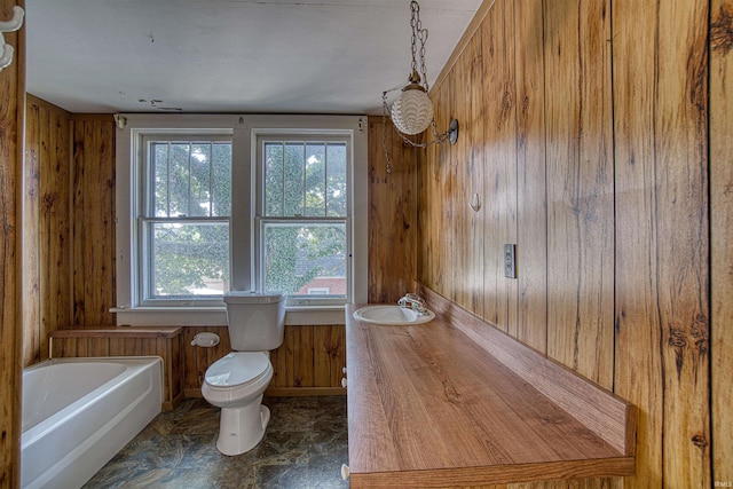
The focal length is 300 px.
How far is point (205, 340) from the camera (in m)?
2.396
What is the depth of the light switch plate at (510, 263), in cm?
111.2
